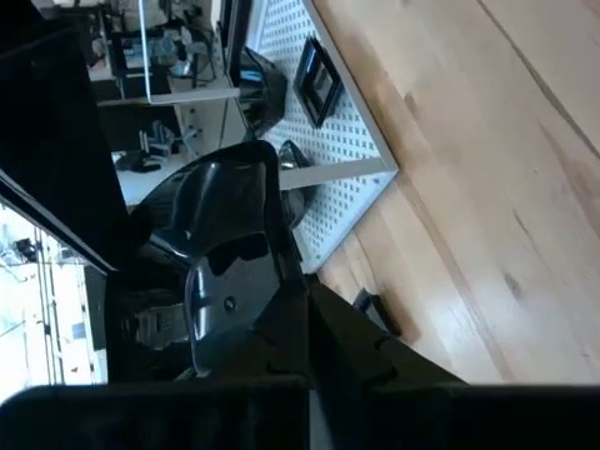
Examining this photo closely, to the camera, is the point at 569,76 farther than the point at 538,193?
No

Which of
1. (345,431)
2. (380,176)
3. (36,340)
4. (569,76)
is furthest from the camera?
(36,340)

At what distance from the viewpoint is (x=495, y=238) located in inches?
10.25

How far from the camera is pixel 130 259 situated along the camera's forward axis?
5.60 inches

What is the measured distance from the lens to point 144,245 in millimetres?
143

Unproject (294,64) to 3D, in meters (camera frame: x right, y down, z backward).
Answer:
(-0.007, -0.183, -0.463)

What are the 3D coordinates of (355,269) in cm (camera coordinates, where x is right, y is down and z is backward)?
(5.8, 4.7, -43.3)

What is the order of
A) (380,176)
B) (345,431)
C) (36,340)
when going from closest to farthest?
(345,431), (380,176), (36,340)

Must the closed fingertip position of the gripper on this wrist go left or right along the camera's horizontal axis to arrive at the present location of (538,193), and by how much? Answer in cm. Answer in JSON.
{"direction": "right", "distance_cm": 12.7}

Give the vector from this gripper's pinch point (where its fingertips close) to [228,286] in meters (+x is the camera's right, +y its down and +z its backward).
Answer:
(-0.027, 0.001, -0.025)

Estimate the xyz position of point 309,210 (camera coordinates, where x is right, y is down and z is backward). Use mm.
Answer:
(11, -18, -508)

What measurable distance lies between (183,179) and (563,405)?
4.65 inches

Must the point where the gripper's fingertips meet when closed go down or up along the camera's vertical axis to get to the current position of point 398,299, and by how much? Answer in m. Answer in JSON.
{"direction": "down", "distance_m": 0.048}

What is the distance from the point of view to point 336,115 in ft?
1.315

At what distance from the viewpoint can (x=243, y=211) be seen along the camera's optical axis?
13.0 centimetres

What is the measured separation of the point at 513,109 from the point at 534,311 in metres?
0.118

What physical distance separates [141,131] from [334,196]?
4.973 meters

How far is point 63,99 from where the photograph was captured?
12.7cm

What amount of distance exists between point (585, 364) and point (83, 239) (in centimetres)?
25.2

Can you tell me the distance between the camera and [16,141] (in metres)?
0.119

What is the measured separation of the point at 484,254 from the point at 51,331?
15.256 feet

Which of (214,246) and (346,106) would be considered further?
(346,106)

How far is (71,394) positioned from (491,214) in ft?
0.870

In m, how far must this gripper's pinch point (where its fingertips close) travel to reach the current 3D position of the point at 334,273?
0.377

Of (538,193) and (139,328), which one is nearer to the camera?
(139,328)

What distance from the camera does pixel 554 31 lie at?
0.668 feet

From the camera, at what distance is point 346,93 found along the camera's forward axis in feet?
1.230
